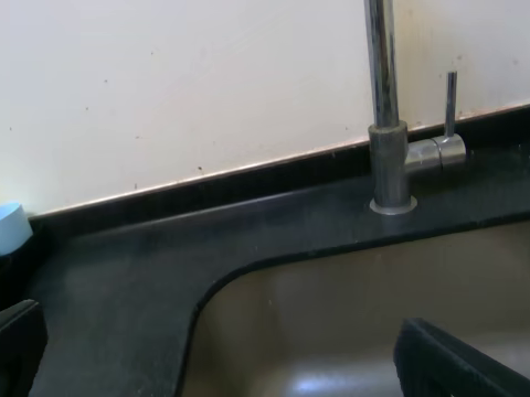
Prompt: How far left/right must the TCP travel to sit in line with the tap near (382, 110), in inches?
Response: Roughly 6.3 inches to the right.

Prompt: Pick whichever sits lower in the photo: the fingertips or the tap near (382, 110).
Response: The fingertips are lower in the photo.

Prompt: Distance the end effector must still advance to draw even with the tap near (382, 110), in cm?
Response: 30.1 centimetres ahead.

